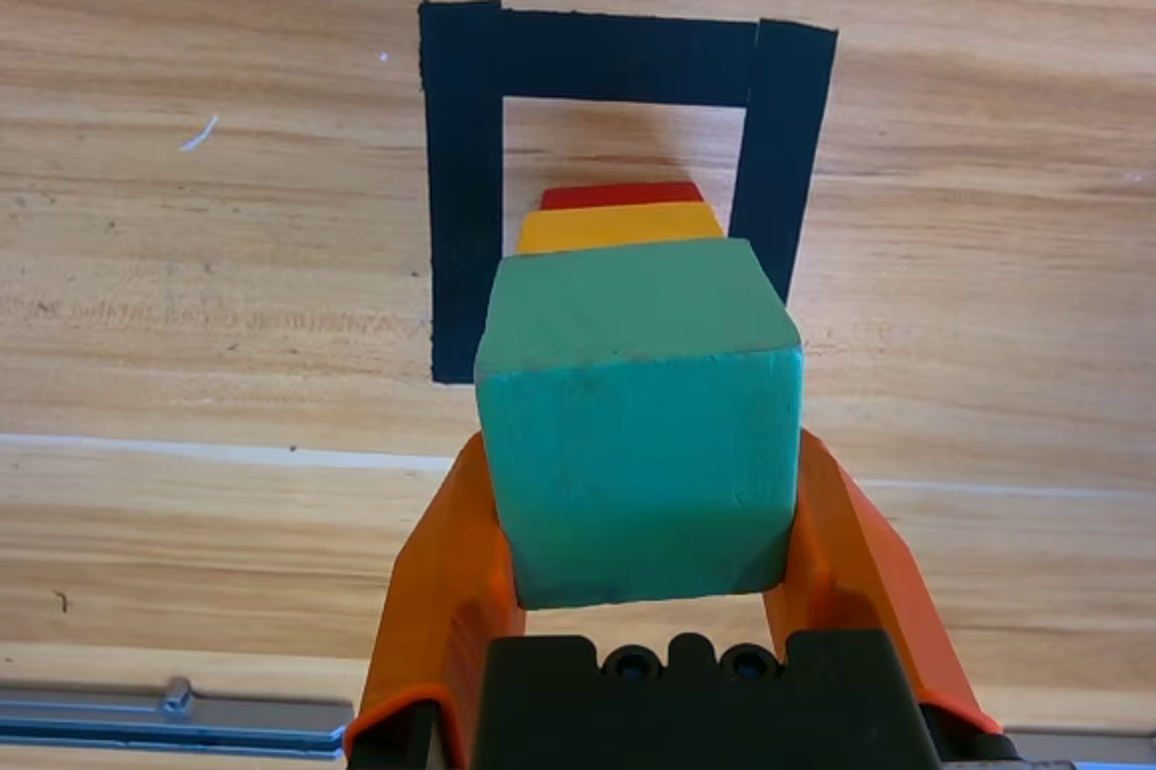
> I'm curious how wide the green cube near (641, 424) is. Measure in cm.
about 4.1 cm
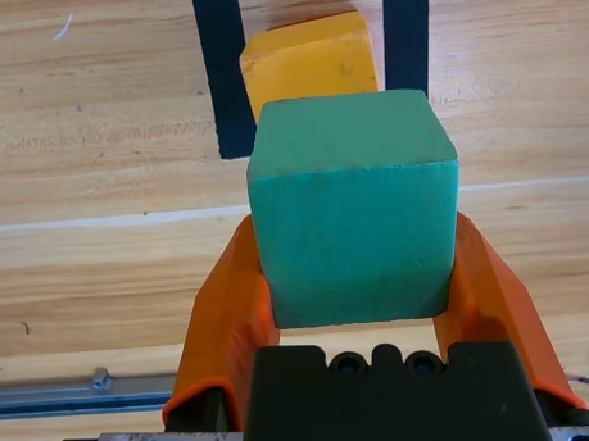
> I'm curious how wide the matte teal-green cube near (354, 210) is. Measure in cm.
about 4.0 cm
